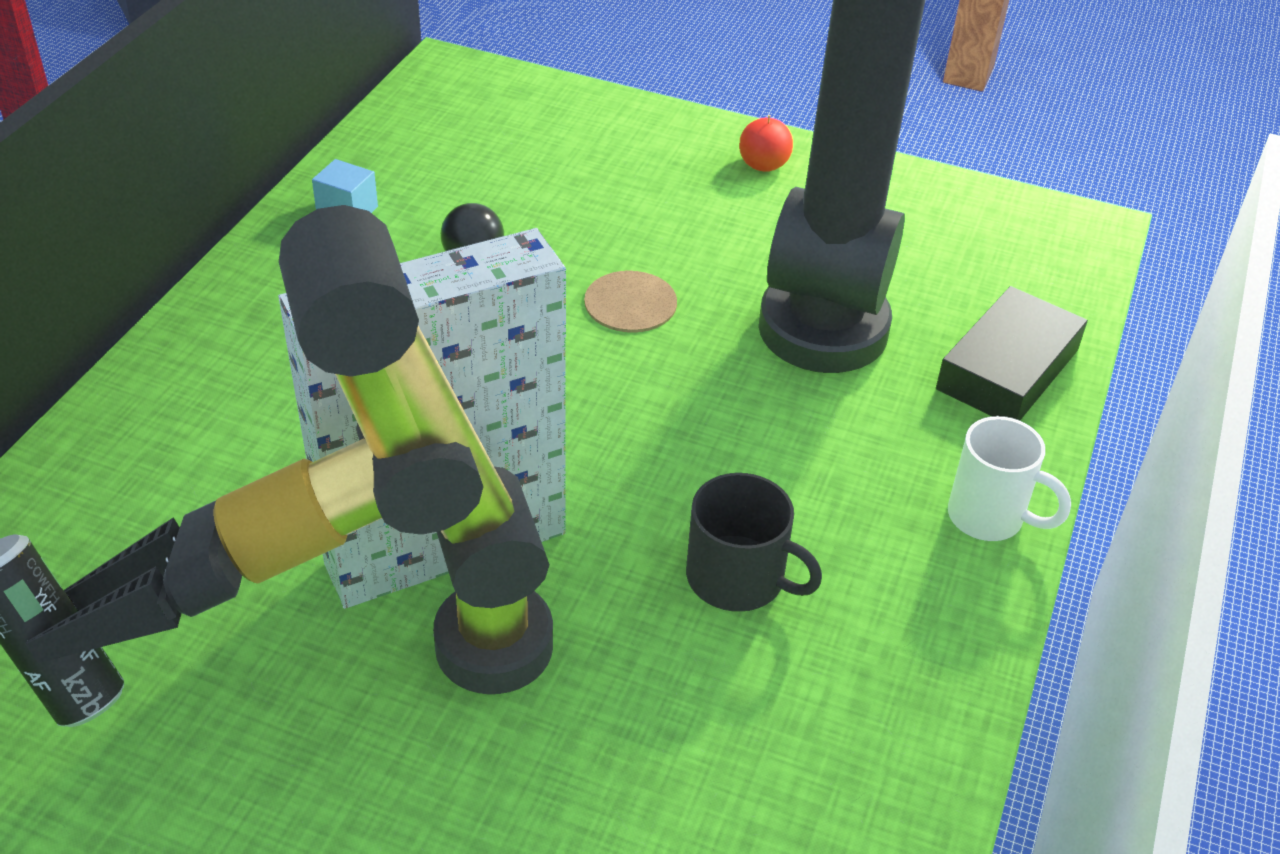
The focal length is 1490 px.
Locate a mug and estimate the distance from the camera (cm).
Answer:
(999, 491), 127.0 cm

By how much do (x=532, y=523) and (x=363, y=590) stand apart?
20.7 centimetres

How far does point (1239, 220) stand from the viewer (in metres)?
1.624

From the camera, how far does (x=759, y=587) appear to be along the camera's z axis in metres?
1.229

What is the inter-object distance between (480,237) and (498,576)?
0.532 meters

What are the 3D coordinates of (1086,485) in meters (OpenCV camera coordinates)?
(0.677, 0.089, 2.252)

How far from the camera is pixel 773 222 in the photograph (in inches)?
64.63

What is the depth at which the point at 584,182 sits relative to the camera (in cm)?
168.3

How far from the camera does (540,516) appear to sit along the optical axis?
4.165 feet

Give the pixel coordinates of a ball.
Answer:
[470,226]

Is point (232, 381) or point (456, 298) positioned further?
point (232, 381)

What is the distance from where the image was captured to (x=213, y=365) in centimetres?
144.1

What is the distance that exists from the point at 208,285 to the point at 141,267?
7.0cm

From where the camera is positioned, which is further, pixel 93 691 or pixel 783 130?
pixel 783 130

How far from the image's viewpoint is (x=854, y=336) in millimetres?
1453

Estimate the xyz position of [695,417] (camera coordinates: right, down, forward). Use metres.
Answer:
(0.053, -0.009, 1.413)

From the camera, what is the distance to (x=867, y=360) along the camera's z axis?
146.5cm

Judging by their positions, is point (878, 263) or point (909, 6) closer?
point (909, 6)

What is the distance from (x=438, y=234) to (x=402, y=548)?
1.625 feet
